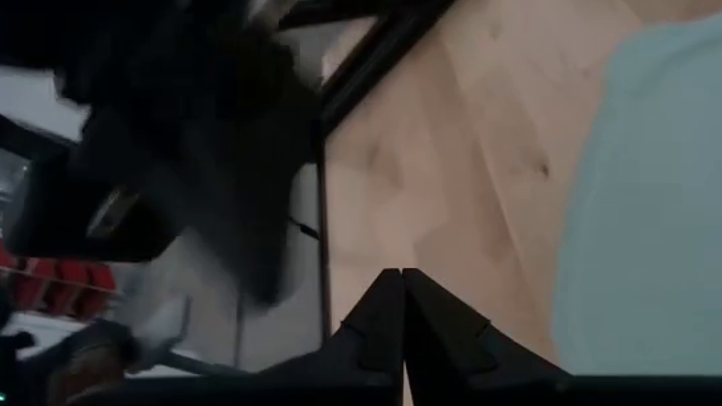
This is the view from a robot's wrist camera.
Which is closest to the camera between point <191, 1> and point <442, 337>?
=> Point <442, 337> is the nearer one.
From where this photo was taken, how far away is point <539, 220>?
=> It's roughly 27.1cm from the lens.
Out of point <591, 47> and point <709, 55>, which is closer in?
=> Point <709, 55> sits closer.
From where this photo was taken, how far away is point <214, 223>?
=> Roughly 12.2cm from the viewpoint.
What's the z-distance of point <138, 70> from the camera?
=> Close to 13.2cm.
